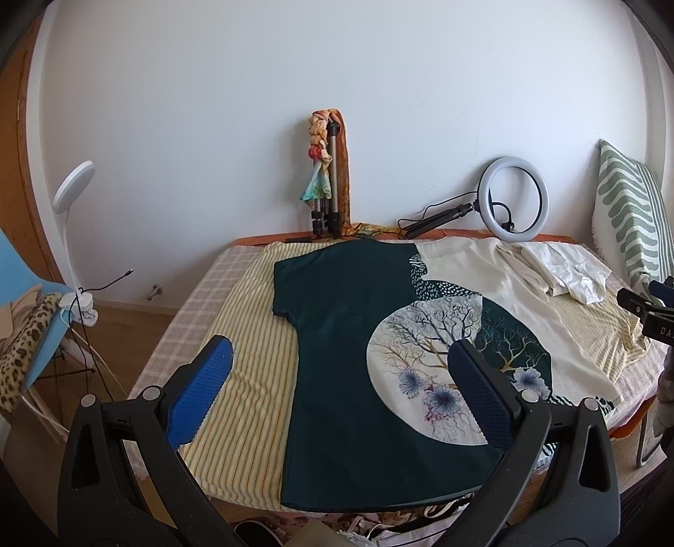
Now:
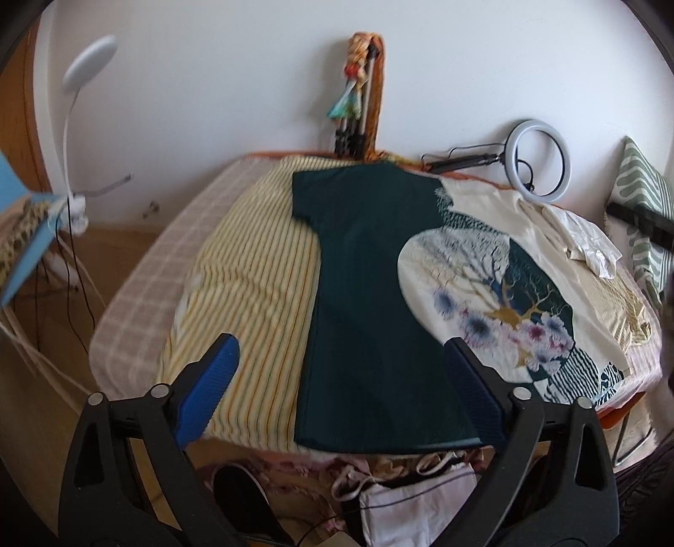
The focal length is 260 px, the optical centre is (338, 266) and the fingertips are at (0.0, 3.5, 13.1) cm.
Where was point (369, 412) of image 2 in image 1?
[340, 481]
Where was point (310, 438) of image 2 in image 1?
[293, 502]
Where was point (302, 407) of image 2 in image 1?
[285, 478]
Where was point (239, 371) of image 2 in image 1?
[237, 454]
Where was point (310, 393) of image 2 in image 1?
[291, 468]
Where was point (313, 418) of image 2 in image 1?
[293, 487]
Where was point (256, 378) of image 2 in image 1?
[251, 459]
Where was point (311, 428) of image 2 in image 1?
[291, 494]
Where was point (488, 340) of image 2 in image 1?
[452, 410]
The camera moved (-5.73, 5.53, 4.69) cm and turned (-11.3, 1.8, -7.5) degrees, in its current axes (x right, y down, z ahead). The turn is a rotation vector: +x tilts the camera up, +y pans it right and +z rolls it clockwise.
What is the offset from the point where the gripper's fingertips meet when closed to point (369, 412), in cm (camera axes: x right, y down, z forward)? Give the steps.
In image 1: (340, 481)
Lens distortion: too large to triangulate
Estimated depth ≈ 19.1 cm
Right of the camera ≈ 2.6 cm
Down from the camera ≈ 12.2 cm
Offset = (right, down, depth) − fingertips = (2.6, 12.2, 19.1) − (0.0, 3.5, 13.1) = (2.6, 8.7, 6.0) cm
Would the fingertips close on that exact spot? no
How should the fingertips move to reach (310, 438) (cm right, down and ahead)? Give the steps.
In image 1: (293, 502)
Lens distortion: too large to triangulate
Estimated depth ≈ 16.7 cm
Right of the camera ≈ -2.1 cm
Down from the camera ≈ 13.3 cm
Offset = (right, down, depth) − fingertips = (-2.1, 13.3, 16.7) − (0.0, 3.5, 13.1) = (-2.1, 9.8, 3.6) cm
Would the fingertips close on that exact spot? no
